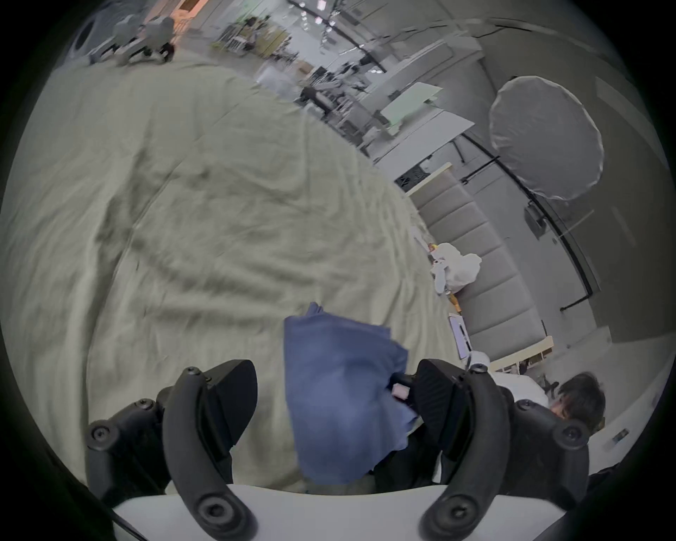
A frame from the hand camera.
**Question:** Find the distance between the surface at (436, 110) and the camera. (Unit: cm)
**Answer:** 252.9

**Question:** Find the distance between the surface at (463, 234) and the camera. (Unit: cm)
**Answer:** 91.1

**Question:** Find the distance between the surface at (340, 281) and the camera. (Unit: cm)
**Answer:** 29.5

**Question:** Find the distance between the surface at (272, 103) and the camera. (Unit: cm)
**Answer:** 49.4

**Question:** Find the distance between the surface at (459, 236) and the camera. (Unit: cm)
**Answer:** 92.5

